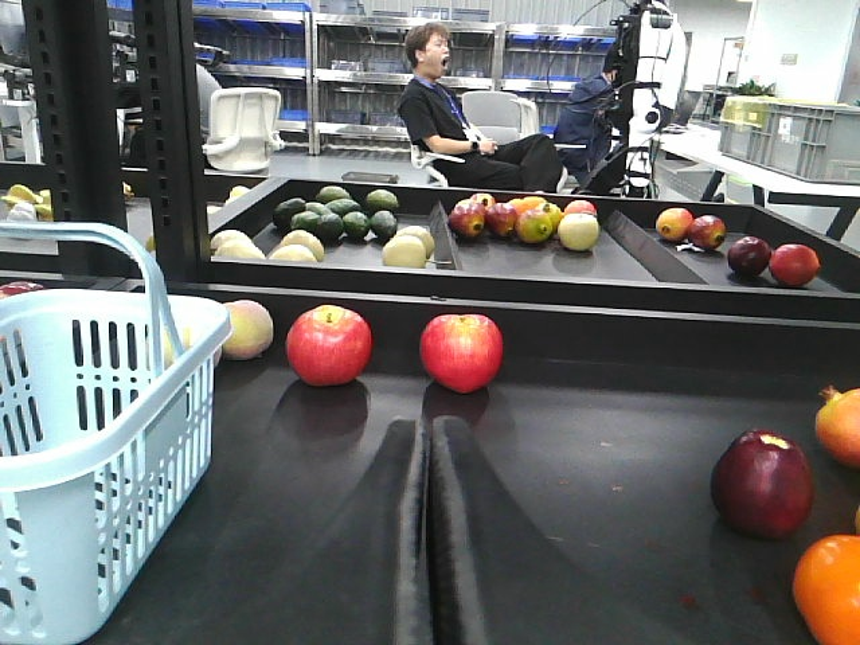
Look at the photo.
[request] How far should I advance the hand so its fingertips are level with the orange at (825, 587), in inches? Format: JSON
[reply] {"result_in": 9.3}
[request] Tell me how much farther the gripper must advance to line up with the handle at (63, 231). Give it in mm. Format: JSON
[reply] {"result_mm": 326}
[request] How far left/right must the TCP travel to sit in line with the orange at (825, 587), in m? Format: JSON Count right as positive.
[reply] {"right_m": 0.264}
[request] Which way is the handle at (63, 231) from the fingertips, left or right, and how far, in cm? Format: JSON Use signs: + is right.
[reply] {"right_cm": -23.3}
